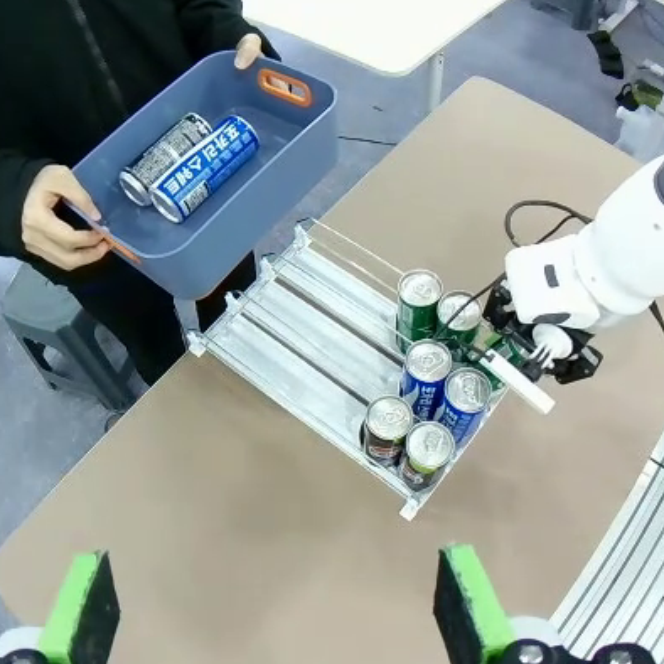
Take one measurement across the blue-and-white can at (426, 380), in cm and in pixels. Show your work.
Real size ≈ 4.6 cm
Edge pixels: (402, 373), (443, 385)
Size in pixels = sqrt((443 - 402)^2 + (385 - 373)^2) = 43 px
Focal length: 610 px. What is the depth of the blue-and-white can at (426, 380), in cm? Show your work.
Depth = focal length * real size / size in pixels = 610 * 4.6 / 43 = 65.3 cm
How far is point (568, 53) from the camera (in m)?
2.366
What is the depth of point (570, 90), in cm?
225.7
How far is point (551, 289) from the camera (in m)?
0.462
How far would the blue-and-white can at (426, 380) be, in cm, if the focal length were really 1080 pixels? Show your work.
Depth = focal length * real size / size in pixels = 1080 * 4.6 / 43 = 115.5 cm
